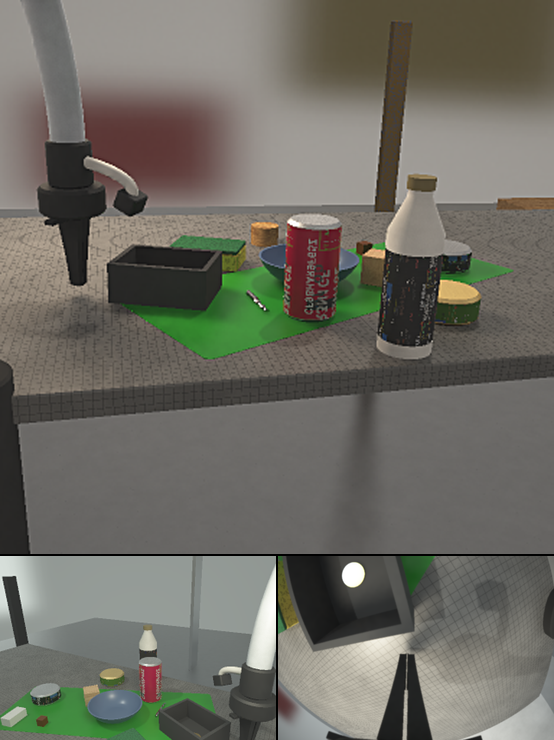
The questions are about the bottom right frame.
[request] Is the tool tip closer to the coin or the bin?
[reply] coin
